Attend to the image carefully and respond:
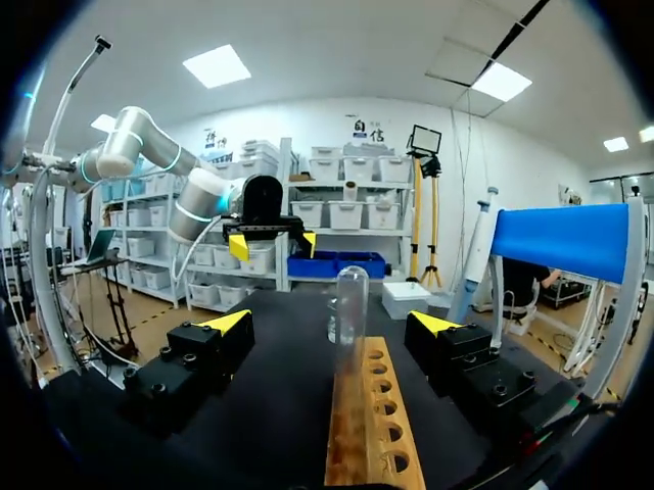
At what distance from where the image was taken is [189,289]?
2.027 m

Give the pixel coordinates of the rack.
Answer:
(369, 429)

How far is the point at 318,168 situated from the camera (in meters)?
1.920

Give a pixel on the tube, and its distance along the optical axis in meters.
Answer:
(352, 303), 0.124 meters

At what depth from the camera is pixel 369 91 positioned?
214.5 cm

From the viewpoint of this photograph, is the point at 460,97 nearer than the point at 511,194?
Yes

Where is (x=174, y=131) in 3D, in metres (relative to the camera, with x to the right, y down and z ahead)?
(-2.522, -1.723, 2.456)

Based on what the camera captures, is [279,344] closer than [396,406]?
No

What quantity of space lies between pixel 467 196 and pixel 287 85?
8.386 feet

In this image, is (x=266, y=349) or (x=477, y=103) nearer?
(x=266, y=349)

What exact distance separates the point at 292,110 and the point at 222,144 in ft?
3.376

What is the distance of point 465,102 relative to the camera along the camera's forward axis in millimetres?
1964

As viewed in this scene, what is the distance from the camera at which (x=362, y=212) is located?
1.860m

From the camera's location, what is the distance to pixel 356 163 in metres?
1.847

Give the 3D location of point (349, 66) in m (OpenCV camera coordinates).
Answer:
(0.194, -1.777, 1.706)

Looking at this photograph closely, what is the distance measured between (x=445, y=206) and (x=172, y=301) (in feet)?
11.435

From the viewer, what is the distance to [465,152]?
87.76 inches

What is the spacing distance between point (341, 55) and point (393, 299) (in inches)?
85.68

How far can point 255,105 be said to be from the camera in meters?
2.366
